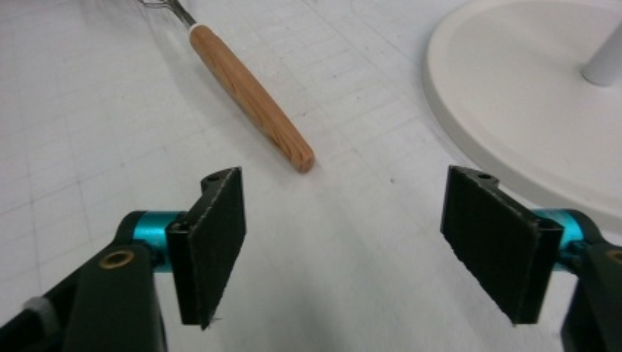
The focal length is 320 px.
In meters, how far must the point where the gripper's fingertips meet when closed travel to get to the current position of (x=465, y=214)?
0.042

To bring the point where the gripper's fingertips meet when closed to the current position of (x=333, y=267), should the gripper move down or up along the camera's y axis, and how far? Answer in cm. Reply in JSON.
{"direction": "down", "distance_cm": 3.6}

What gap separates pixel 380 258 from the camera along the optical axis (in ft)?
0.485

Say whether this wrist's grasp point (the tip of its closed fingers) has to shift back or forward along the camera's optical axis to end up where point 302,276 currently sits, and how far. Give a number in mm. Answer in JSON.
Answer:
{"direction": "forward", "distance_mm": 31}

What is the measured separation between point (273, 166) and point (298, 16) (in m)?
0.150

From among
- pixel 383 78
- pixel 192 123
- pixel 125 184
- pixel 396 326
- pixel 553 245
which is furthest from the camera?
pixel 383 78

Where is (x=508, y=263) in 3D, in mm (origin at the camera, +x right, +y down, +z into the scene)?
(48, 21, 77)

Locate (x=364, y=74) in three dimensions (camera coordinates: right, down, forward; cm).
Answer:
(3.7, -7.0, 22.0)

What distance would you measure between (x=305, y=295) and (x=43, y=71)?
0.244 meters

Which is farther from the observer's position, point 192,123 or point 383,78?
point 383,78

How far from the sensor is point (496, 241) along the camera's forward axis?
0.266 feet

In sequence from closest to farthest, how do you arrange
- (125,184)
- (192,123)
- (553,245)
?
(553,245), (125,184), (192,123)

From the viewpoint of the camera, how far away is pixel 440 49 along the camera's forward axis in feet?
0.706

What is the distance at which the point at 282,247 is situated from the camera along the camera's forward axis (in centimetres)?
15.1

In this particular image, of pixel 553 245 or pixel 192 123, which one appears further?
pixel 192 123

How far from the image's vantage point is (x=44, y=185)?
0.568 ft

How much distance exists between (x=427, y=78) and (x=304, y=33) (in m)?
0.103

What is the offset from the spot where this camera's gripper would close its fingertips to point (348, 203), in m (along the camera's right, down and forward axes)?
(0.011, 0.008, 0.052)

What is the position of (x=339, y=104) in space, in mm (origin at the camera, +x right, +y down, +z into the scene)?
(19, -45, 203)

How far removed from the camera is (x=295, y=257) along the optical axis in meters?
0.149

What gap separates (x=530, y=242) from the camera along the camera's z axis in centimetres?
7.0

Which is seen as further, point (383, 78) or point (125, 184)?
point (383, 78)

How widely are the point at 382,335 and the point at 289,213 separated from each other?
0.069 meters

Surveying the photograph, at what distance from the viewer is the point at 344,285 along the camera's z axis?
0.141 m

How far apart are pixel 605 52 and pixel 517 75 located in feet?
0.145

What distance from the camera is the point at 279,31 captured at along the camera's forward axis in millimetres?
249
